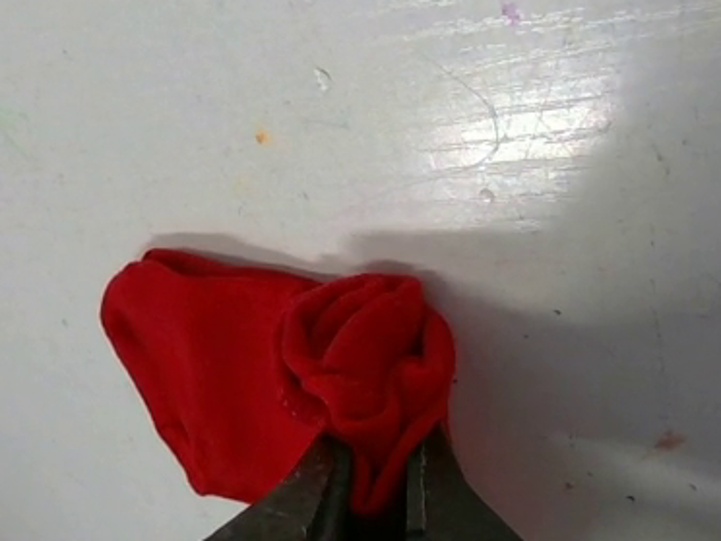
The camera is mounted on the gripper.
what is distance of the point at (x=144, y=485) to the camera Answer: 28.1 centimetres
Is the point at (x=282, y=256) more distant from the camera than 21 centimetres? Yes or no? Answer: no
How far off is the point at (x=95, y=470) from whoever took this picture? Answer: 30.4 centimetres
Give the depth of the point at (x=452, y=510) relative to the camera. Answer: 9.3 centimetres
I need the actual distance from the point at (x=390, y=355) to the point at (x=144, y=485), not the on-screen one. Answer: 18.0 centimetres
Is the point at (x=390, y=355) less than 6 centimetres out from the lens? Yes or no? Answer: no
